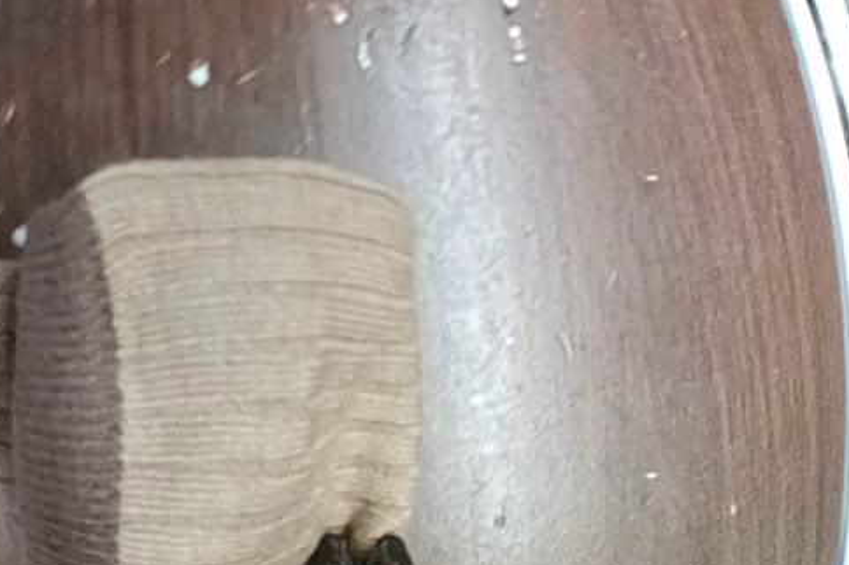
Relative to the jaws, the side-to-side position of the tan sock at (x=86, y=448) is 3.3 cm to the left.
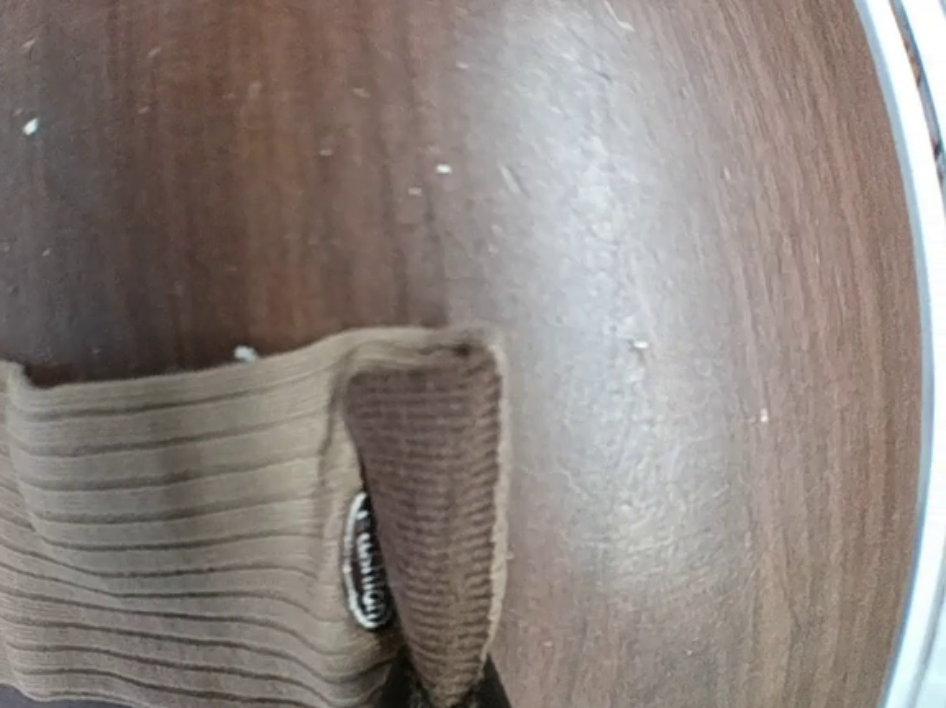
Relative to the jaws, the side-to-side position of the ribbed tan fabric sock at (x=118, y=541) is 6.5 cm to the left.
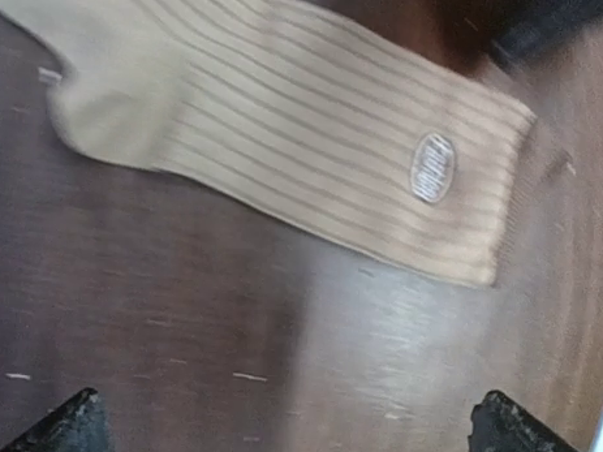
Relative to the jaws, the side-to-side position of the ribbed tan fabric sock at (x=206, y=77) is 3.2 cm to the left.
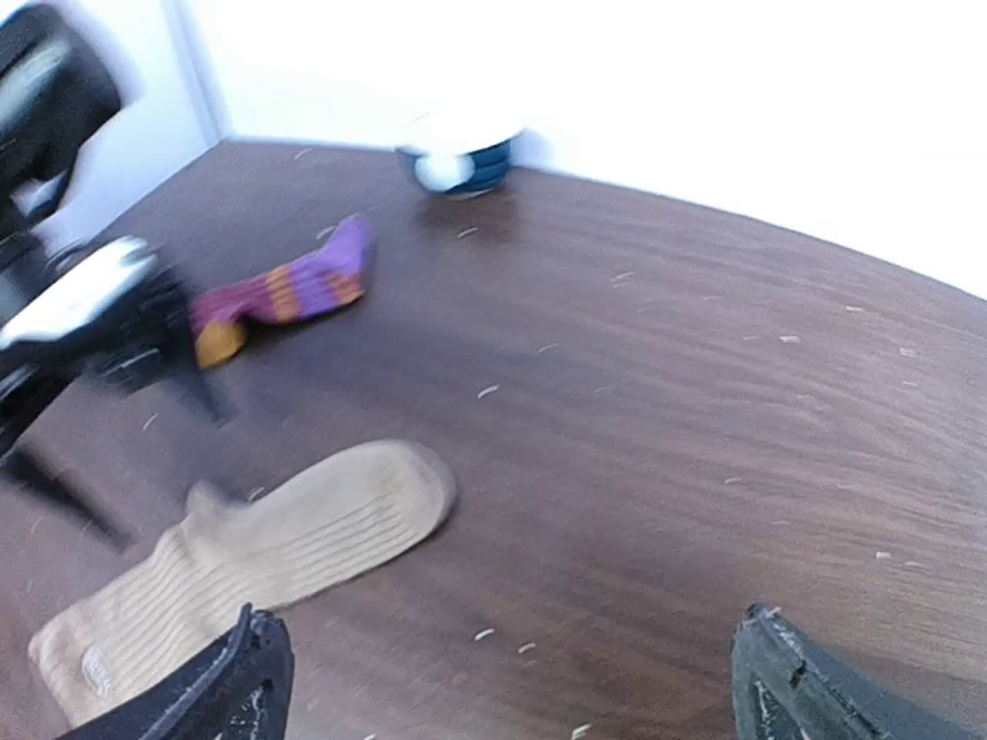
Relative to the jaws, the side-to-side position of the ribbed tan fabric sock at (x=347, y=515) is 8.7 cm to the left.
